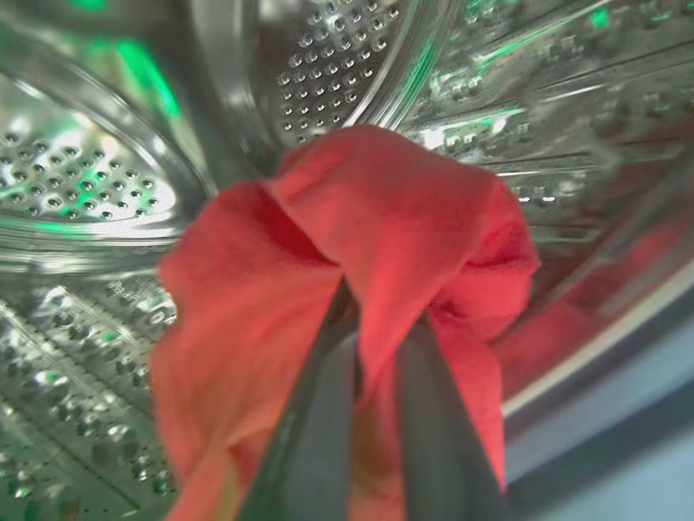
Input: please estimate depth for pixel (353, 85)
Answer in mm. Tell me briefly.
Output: Pixel (353, 85) lies at roughly 347 mm from the camera.
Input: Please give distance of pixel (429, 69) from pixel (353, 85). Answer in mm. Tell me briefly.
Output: Straight-line distance, pixel (429, 69) to pixel (353, 85): 74 mm.
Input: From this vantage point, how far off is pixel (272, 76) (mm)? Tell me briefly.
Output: The distance from the camera to pixel (272, 76) is 323 mm.
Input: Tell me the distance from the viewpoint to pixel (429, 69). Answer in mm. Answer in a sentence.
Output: The distance from the camera to pixel (429, 69) comes out to 330 mm.
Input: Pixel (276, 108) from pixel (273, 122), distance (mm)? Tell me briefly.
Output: The distance of pixel (276, 108) from pixel (273, 122) is about 14 mm.
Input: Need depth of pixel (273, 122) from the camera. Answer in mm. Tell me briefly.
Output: The camera is separated from pixel (273, 122) by 356 mm.
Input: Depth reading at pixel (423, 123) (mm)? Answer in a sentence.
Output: Seen from the camera, pixel (423, 123) lies at a depth of 340 mm.
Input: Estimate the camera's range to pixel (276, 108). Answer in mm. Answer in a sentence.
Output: Seen from the camera, pixel (276, 108) lies at a depth of 346 mm.
